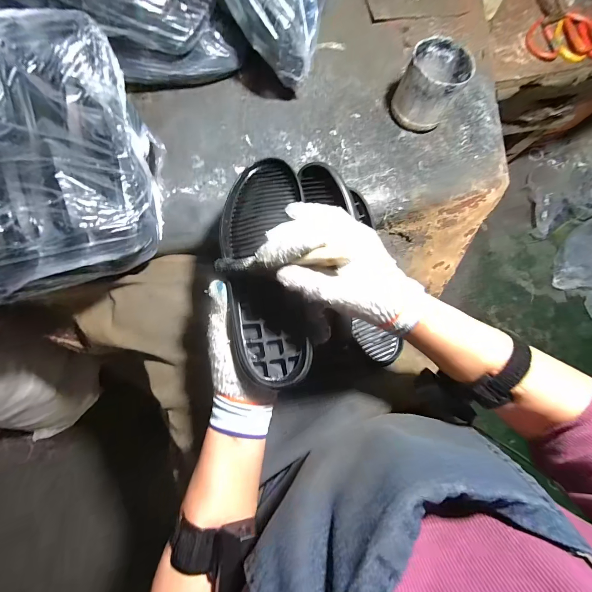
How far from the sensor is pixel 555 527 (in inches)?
6.55

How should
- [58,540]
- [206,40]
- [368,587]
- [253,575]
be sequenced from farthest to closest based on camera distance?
[58,540] > [206,40] > [253,575] > [368,587]

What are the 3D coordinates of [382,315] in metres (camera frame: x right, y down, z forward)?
(0.082, 0.018, 0.268)

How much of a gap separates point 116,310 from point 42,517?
1.010 meters

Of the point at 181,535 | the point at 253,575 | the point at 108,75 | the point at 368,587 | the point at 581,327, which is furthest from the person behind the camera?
the point at 581,327

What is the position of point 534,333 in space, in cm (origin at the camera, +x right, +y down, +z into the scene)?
(85.9, 13.5, 102.2)

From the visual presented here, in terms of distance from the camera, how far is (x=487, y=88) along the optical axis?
20.49 inches

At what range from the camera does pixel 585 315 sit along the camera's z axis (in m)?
1.021

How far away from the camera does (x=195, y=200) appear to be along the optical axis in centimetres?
44.9

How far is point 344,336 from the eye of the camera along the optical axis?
17.47 inches

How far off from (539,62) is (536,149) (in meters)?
0.777

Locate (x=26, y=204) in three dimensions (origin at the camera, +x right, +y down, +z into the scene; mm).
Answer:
(-256, -87, 270)

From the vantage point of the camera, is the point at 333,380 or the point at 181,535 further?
the point at 333,380

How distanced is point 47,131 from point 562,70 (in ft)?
2.993

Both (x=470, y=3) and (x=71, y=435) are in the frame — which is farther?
(x=71, y=435)

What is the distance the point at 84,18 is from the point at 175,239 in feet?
0.860

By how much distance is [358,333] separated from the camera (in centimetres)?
44.9

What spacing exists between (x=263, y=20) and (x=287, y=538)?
57.0 cm

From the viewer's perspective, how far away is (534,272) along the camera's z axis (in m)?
1.062

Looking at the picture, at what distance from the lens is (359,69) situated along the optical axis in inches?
19.83

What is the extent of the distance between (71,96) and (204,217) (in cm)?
19.5

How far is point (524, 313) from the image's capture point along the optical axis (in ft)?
3.369

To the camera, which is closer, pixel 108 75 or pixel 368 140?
pixel 108 75
